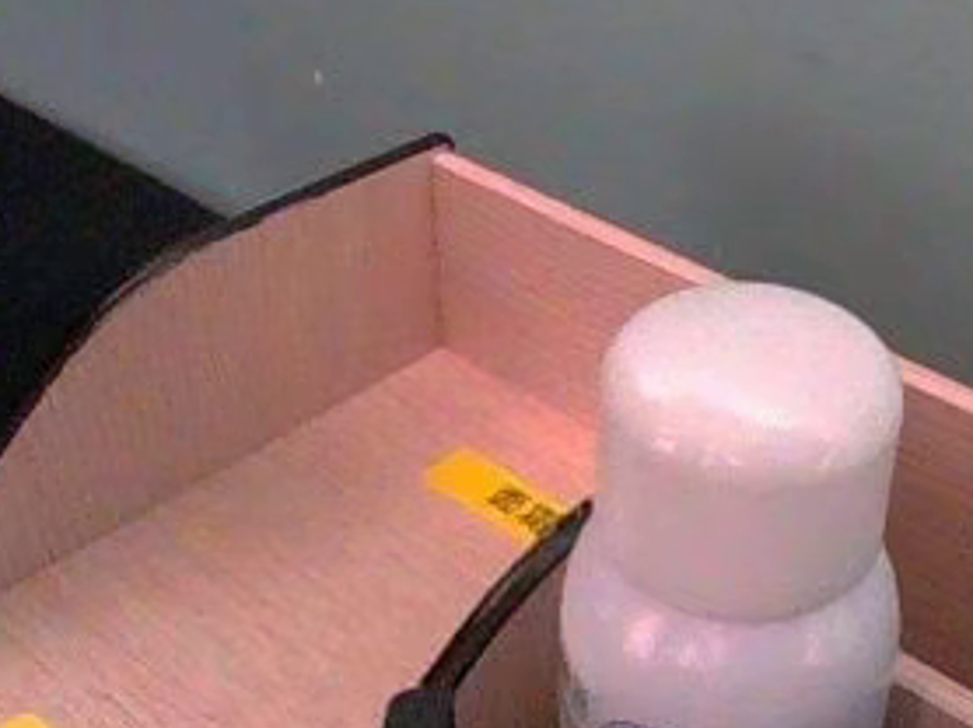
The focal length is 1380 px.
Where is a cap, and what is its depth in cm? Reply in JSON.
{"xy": [754, 400], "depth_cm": 15.0}
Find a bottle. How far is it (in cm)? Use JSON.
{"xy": [729, 593], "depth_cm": 15.7}
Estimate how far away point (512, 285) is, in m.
0.316
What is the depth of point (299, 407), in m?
0.314
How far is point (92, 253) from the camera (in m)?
0.535
